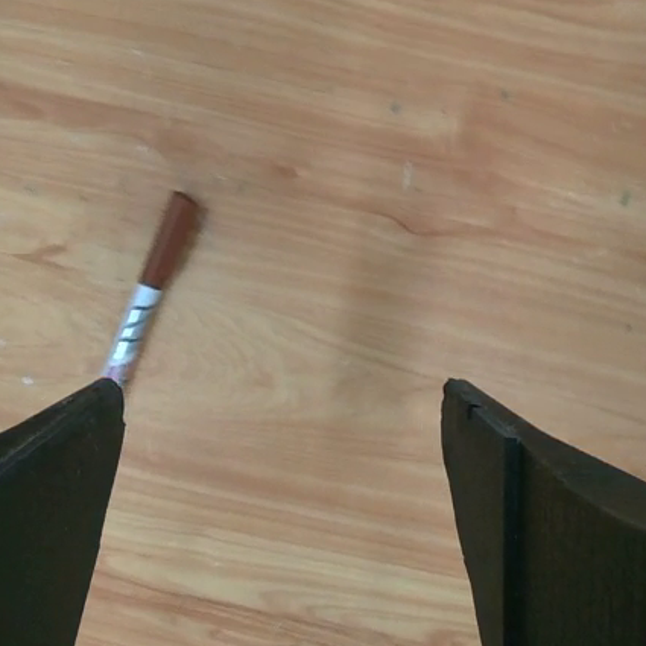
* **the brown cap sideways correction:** left by 5 cm
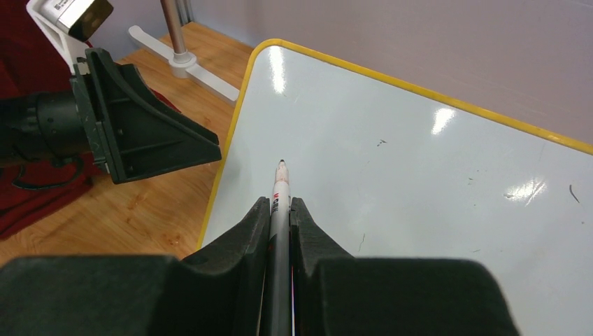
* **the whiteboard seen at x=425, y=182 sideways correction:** right by 11 cm
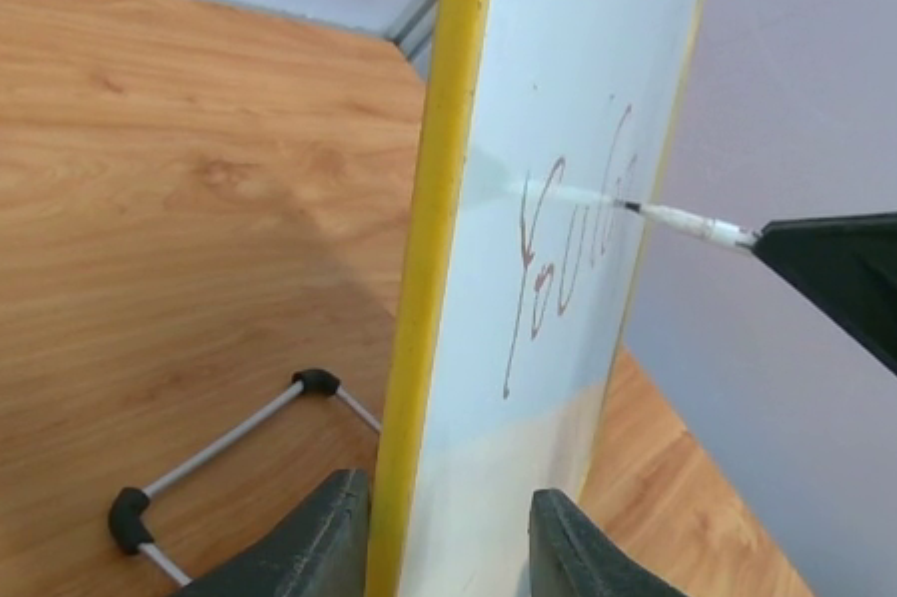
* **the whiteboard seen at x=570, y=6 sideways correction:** right by 2 cm
